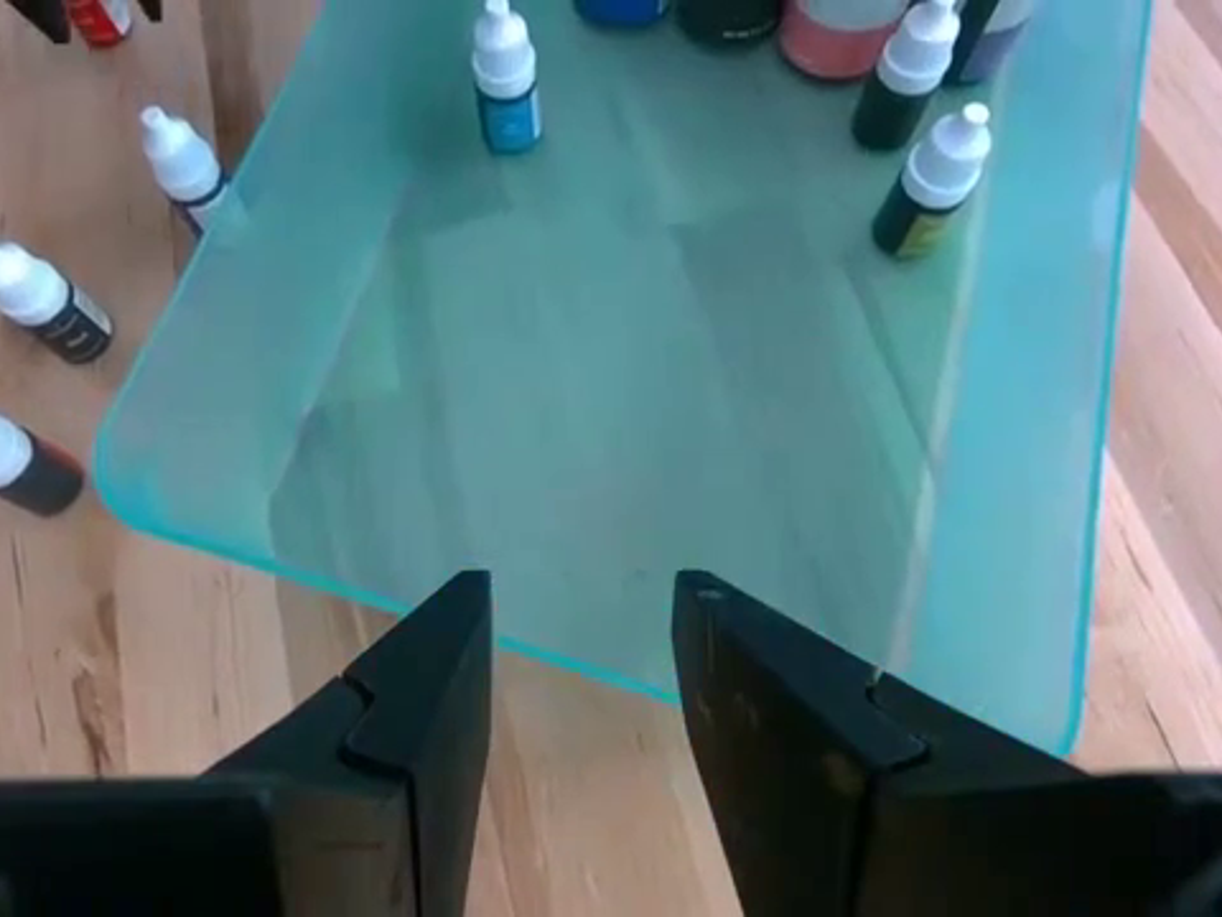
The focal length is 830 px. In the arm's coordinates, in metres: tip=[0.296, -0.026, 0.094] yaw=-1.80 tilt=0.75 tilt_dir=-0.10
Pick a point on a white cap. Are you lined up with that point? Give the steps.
White cap: at (502, 59)
Going straight down, the gripper lands at: (605, 696)
Offset right in the image ~ -0.021 m
Offset up in the image ~ 0.168 m
Image right, in the arm's axes = (cos(yaw), sin(yaw)) = (cos(-1.80), sin(-1.80)) = (-0.227, -0.974)
Image up, in the arm's axes = (-sin(yaw), cos(yaw)) = (0.974, -0.227)
Move = offset right * image right + offset up * image up = -0.021 * (-0.227, -0.974) + 0.168 * (0.974, -0.227) = (0.168, -0.018) m
New position = tip + move = (0.296, -0.026) + (0.168, -0.018) = (0.464, -0.044) m
Length of the move = sqrt(0.168**2 + (-0.018)**2) = 0.169 m
Lined up (within 0.02 m)? 0.169 >= 0.02, so no
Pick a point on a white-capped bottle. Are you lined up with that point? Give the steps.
White-capped bottle: at (189, 177)
Going straight down, the gripper lands at: (605, 696)
Offset right in the image ~ -0.109 m
Offset up in the image ~ 0.138 m
Image right, in the arm's axes = (cos(yaw), sin(yaw)) = (cos(-1.80), sin(-1.80)) = (-0.227, -0.974)
Image up, in the arm's axes = (-sin(yaw), cos(yaw)) = (0.974, -0.227)
Move = offset right * image right + offset up * image up = -0.109 * (-0.227, -0.974) + 0.138 * (0.974, -0.227) = (0.159, 0.075) m
New position = tip + move = (0.296, -0.026) + (0.159, 0.075) = (0.455, 0.049) m
Length of the move = sqrt(0.159**2 + 0.075**2) = 0.176 m
Lined up (within 0.02 m)? 0.176 >= 0.02, so no
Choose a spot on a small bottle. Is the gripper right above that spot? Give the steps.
Small bottle: at (36, 296)
Going straight down, the gripper lands at: (605, 696)
Offset right in the image ~ -0.147 m
Offset up in the image ~ 0.101 m
Image right, in the arm's axes = (cos(yaw), sin(yaw)) = (cos(-1.80), sin(-1.80)) = (-0.227, -0.974)
Image up, in the arm's axes = (-sin(yaw), cos(yaw)) = (0.974, -0.227)
Move = offset right * image right + offset up * image up = -0.147 * (-0.227, -0.974) + 0.101 * (0.974, -0.227) = (0.132, 0.120) m
New position = tip + move = (0.296, -0.026) + (0.132, 0.120) = (0.428, 0.094) m
Length of the move = sqrt(0.132**2 + 0.120**2) = 0.178 m
Lined up (within 0.02 m)? 0.178 >= 0.02, so no
